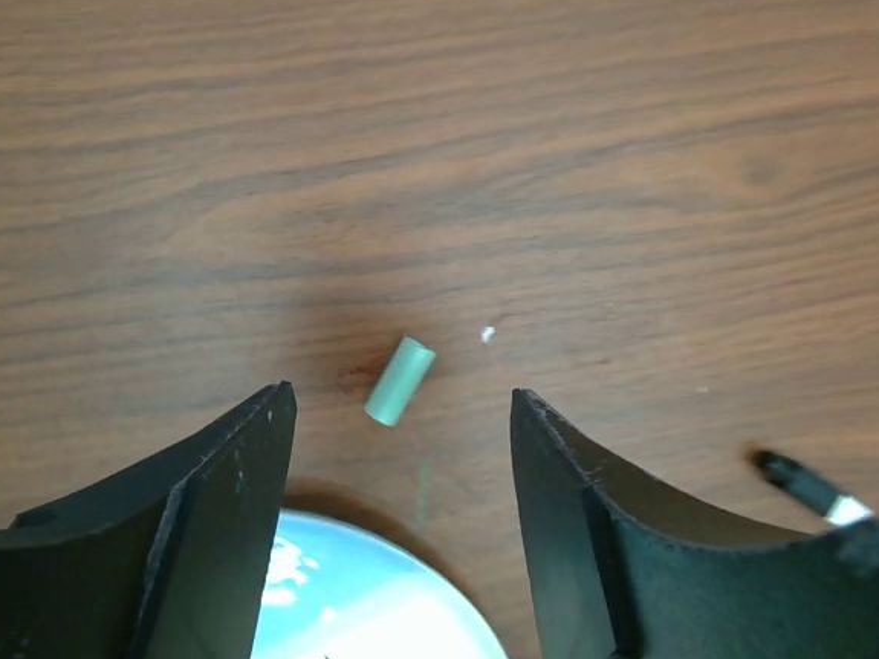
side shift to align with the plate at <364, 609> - 0.6 inches left.
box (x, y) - Can't see any box.
